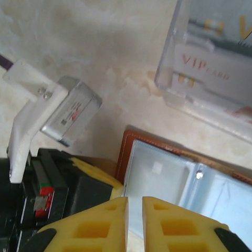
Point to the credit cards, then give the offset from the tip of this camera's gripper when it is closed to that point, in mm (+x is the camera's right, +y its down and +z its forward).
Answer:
(244,63), offset (61, -71, 18)

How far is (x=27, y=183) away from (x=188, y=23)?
0.14 metres

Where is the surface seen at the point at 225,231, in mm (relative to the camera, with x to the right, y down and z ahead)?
(30, 32, 60)

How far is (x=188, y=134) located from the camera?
6.89 inches

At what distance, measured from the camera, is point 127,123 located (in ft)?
0.67

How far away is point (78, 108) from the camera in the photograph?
0.14m

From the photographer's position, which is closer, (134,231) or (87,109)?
(87,109)

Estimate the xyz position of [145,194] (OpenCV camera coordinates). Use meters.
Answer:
(0.019, 0.065, 0.195)

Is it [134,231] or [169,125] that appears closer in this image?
[169,125]

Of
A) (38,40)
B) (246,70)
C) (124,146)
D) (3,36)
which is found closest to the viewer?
(246,70)

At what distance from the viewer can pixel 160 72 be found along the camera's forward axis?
147mm

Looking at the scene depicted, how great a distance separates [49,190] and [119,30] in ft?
0.49

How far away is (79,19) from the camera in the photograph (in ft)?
0.69

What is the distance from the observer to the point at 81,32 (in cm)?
21.2

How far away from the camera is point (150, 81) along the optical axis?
18.5 centimetres

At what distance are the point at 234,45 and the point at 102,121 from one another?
14.0 centimetres

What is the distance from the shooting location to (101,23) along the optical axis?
19.9 cm

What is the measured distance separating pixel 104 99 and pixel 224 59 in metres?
0.12
